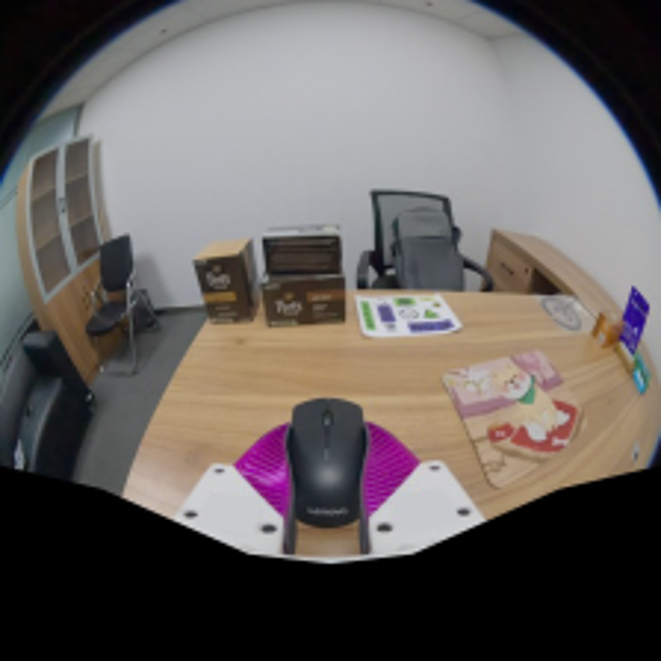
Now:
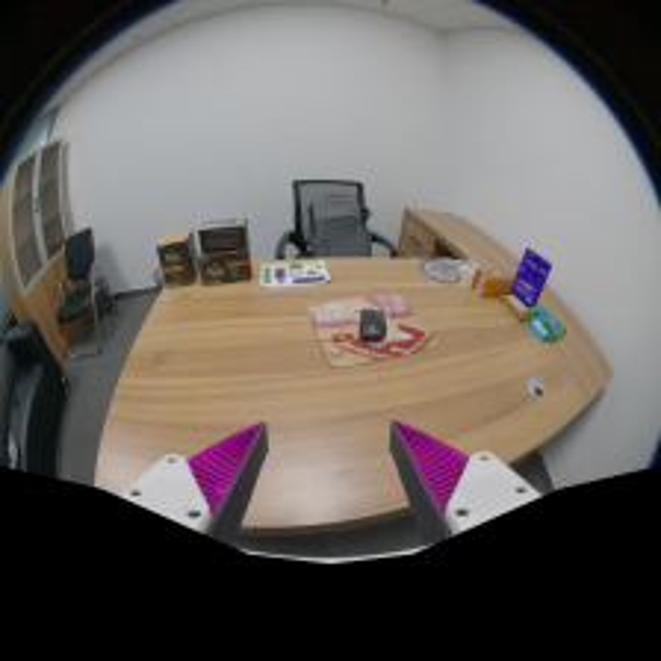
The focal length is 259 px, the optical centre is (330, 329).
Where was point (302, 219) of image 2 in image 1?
[383, 237]
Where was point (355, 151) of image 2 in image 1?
[433, 162]
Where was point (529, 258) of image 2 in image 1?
[634, 297]
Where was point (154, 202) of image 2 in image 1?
[203, 210]
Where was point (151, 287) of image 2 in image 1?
[200, 306]
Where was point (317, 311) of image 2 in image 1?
[457, 383]
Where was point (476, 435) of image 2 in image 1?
out of view
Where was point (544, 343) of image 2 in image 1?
[642, 397]
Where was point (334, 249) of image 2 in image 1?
[424, 276]
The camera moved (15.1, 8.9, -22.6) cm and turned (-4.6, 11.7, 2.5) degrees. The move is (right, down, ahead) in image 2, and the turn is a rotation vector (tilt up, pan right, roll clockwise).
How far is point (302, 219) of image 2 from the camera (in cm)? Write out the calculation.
In image 1: (383, 237)
Lens distortion: too large to triangulate
Estimated depth ≈ 137.1 cm
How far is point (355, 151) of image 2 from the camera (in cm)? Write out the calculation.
In image 1: (433, 162)
Lens distortion: too large to triangulate
Estimated depth ≈ 147.0 cm
